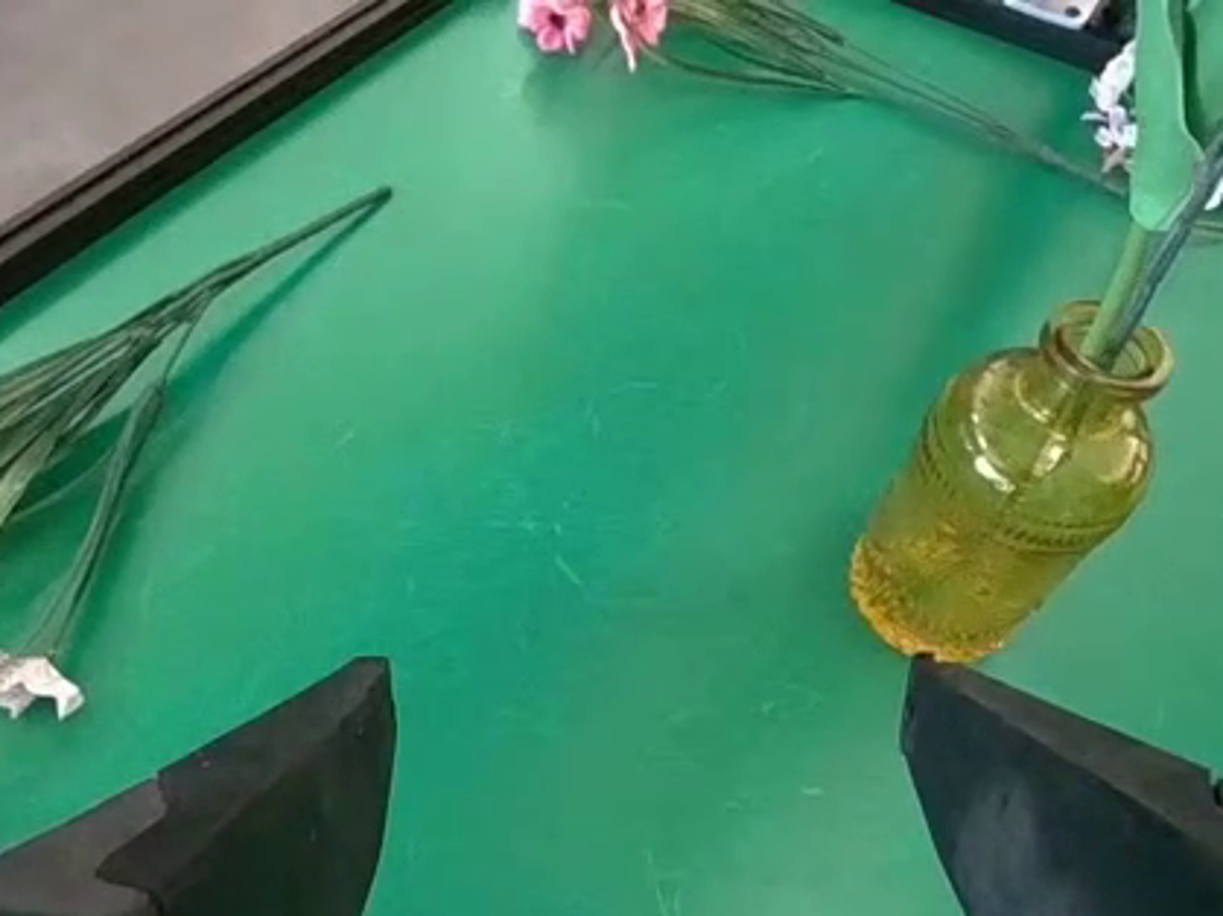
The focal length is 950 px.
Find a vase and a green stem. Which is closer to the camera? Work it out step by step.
Vase: at (1020, 485), depth: about 25.9 cm
Green stem: at (1136, 246), depth: about 21.0 cm
Comparison: 21.0 < 25.9
Closer to the camera: green stem
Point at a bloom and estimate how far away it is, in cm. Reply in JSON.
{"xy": [21, 675], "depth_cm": 28.7}
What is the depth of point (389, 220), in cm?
44.1
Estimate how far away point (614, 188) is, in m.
0.468
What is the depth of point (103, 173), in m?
0.423
